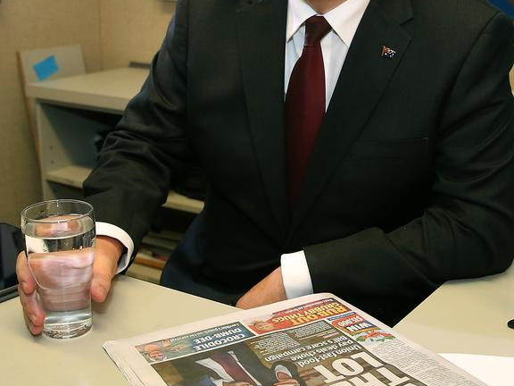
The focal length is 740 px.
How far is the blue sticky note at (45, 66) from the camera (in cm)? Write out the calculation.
Endpoints: (34, 74), (57, 62)
Physical size: about 10.1 cm
Size in pixels = sqrt((57 - 34)^2 + (74 - 62)^2) = 26 px
Depth = focal length * physical size / size in pixels = 740 * 10.1 / 26 = 287.5 cm
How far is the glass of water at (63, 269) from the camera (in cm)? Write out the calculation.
Endpoints: (58, 199), (58, 339)
Physical size: about 16.6 cm
Size in pixels = 339 - 199 = 140 px
Depth = focal length * physical size / size in pixels = 740 * 16.6 / 140 = 87.7 cm
